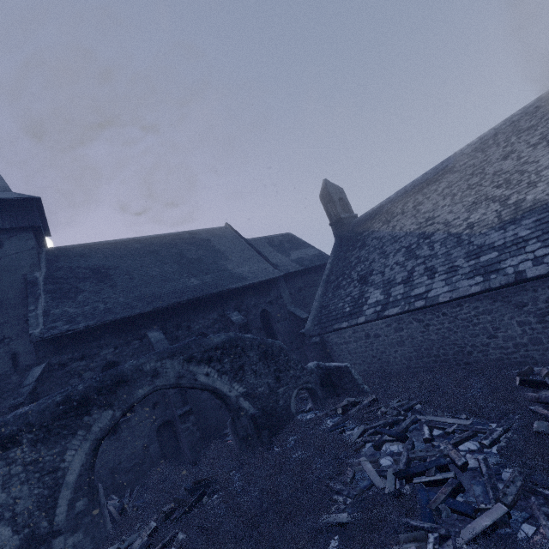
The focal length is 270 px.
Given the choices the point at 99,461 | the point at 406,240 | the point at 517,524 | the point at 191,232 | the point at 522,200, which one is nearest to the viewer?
the point at 517,524

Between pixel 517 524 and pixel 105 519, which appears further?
pixel 105 519

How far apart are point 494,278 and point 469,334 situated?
7.29 ft

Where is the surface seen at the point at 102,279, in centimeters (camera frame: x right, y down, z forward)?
(-948, 26, 1513)

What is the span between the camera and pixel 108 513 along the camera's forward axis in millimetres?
9086

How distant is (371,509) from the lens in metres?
5.29

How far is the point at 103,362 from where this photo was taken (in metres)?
12.4

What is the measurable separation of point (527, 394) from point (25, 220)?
22.1 m

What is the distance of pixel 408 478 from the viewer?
19.6ft

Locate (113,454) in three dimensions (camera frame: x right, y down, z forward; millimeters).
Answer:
(-6729, 7519, 11484)

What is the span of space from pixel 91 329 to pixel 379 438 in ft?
41.2

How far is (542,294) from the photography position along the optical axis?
8039 mm

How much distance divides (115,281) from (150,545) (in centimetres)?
1198

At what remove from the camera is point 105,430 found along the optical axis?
8.44 m

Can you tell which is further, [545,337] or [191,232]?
[191,232]

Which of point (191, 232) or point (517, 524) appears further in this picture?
point (191, 232)

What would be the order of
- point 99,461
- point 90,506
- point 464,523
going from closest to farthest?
point 464,523, point 90,506, point 99,461

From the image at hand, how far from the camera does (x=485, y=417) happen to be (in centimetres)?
701

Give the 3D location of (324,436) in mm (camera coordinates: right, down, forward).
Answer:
(1592, 5131, 8711)

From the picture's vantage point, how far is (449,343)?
410 inches

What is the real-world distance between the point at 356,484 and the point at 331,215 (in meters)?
17.3

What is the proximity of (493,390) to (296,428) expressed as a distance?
6.60 meters

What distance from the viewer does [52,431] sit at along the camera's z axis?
7.93 metres
